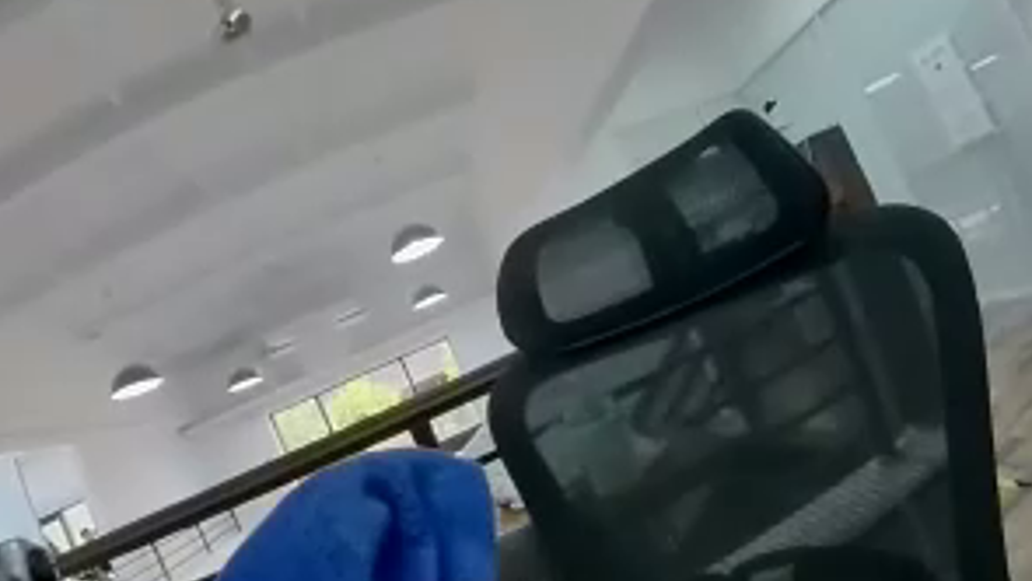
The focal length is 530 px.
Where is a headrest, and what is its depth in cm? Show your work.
Location: (715, 211)
Edges: (509, 332), (802, 159)
Span in pixels = sqrt((802 - 509)^2 + (332 - 159)^2) = 340 px
True span ≈ 34.1 cm
Depth = focal length * true span / span in pixels = 530 * 34.1 / 340 = 53.2 cm
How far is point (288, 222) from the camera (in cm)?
522.0
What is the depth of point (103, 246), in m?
4.125
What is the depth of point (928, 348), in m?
0.392
